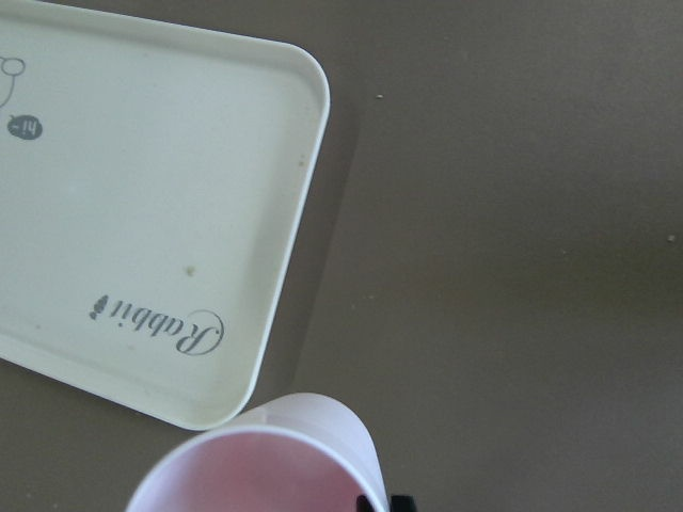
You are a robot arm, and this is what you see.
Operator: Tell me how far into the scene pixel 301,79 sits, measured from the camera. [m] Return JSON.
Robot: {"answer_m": 0.285}
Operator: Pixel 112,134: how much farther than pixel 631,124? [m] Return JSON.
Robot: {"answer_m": 0.060}
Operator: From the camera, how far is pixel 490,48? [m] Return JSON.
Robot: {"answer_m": 0.267}
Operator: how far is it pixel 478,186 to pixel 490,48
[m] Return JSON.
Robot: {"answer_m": 0.076}
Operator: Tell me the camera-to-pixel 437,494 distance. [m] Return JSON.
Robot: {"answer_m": 0.253}
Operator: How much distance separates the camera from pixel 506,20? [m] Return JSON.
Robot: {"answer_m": 0.266}
